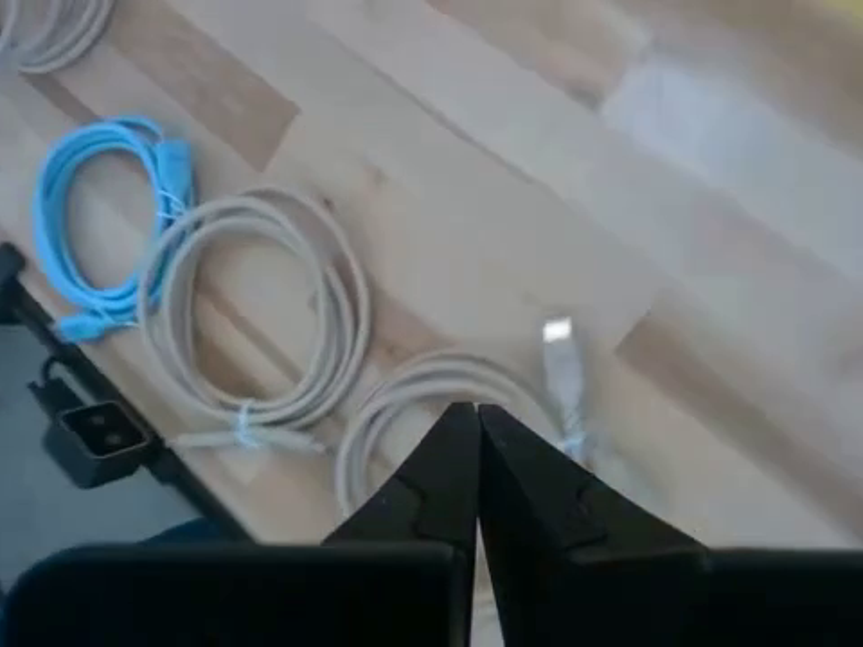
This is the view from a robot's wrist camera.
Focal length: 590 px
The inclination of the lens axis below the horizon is 70°.
